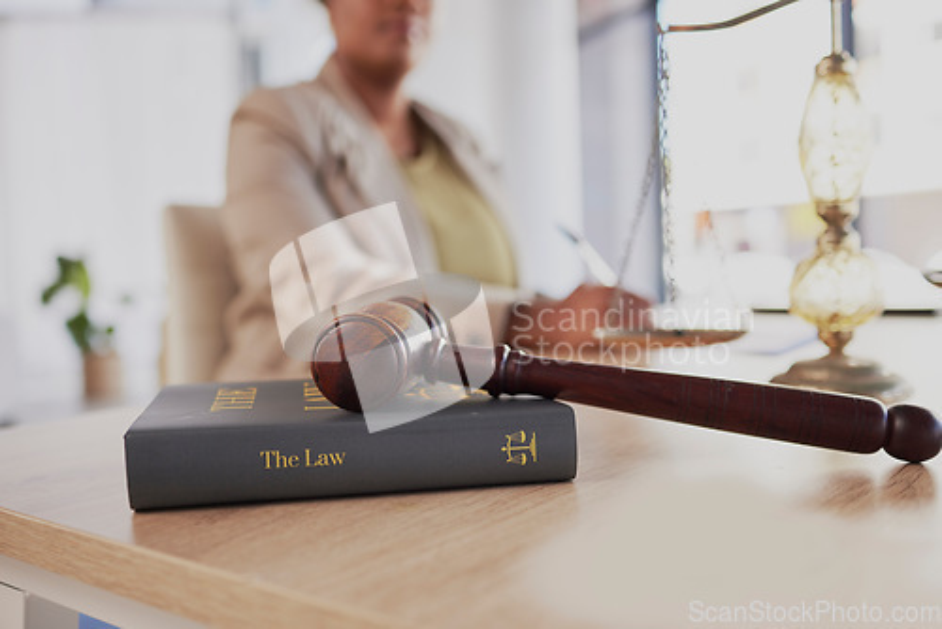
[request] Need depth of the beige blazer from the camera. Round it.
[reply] approximately 1.21 metres
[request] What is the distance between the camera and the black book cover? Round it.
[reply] approximately 0.64 metres
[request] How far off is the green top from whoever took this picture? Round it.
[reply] approximately 1.39 metres
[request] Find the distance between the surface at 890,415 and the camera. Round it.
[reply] approximately 0.66 metres
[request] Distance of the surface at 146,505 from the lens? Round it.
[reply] approximately 0.64 metres
